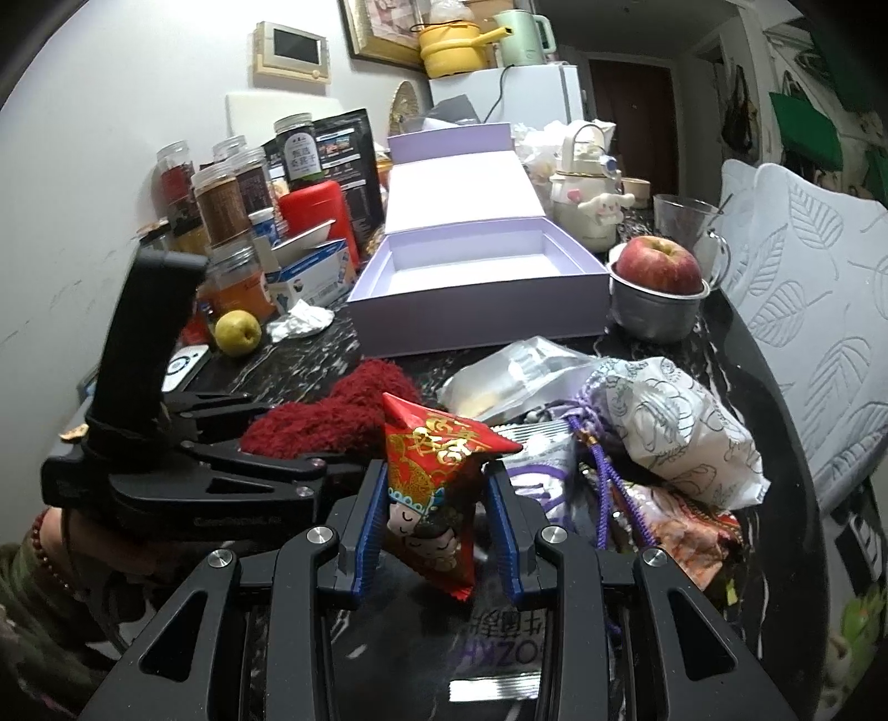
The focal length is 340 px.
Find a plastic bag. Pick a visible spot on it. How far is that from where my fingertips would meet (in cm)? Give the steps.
Where the fingertips would meet: at (439, 472), depth ≈ 12.9 cm
Plastic bag: at (538, 371), depth ≈ 16.2 cm
Forward = object depth − fingertip depth = 16.2 − 12.9 = 3.3 cm
Right of the fingertips ≈ 4.8 cm
Down from the fingertips ≈ -4.0 cm
Distance = √(forward² + right² + down²) = √(3.3² + 4.8² + (-4.0)²) = 7.1 cm
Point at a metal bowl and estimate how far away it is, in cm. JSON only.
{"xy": [655, 316], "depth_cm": 22.7}
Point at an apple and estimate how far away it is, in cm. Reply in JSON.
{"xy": [658, 264], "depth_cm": 20.9}
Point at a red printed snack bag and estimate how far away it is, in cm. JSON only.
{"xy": [436, 451], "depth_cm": 10.4}
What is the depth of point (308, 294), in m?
0.386
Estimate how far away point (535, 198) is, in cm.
43.1
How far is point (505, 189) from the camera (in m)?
0.449
